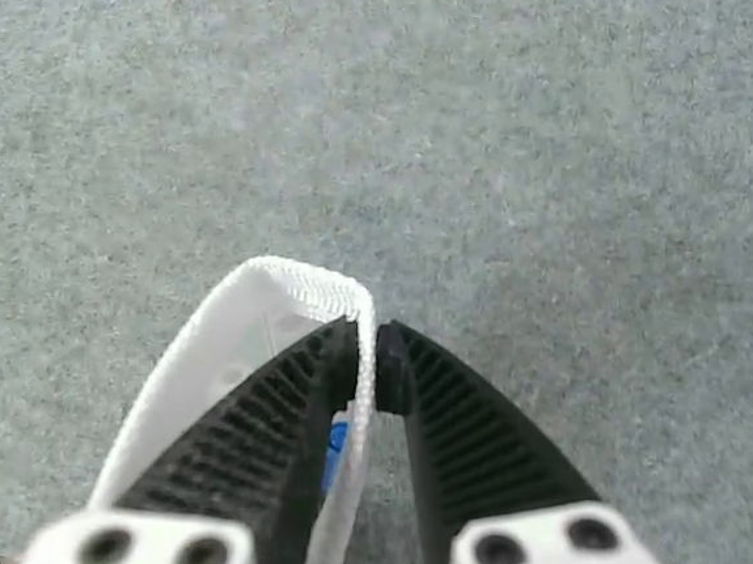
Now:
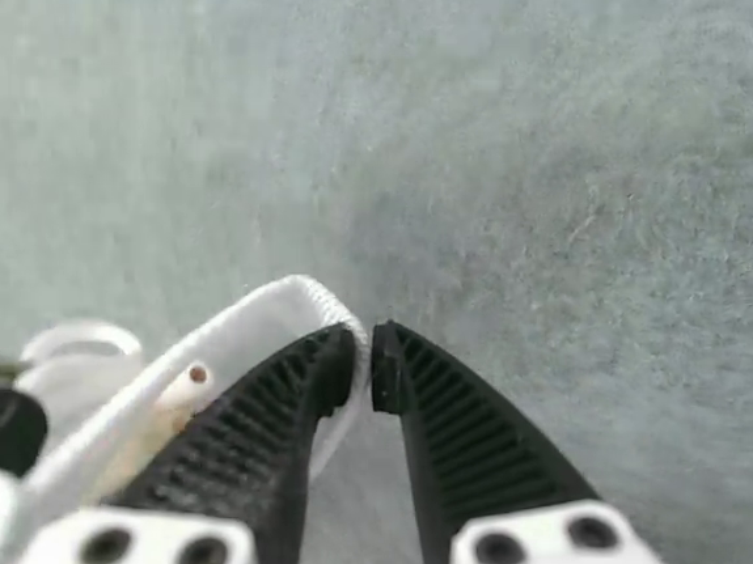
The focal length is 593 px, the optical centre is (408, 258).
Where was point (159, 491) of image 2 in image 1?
on the gripper
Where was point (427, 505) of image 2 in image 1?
on the gripper
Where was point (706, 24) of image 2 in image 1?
out of view
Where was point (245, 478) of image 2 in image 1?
on the gripper
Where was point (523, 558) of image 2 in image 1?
on the gripper
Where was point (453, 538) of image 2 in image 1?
on the gripper
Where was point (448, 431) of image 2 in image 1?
on the gripper
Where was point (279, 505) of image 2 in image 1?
on the gripper
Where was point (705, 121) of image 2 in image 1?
out of view
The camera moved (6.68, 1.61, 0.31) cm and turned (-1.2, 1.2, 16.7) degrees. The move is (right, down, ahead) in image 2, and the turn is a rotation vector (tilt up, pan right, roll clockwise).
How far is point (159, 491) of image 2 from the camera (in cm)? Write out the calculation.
In image 1: it moves with the camera, so can't triangulate
Depth ≈ 8.1 cm
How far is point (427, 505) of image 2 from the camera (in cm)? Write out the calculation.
In image 1: it moves with the camera, so can't triangulate
Depth ≈ 9.0 cm
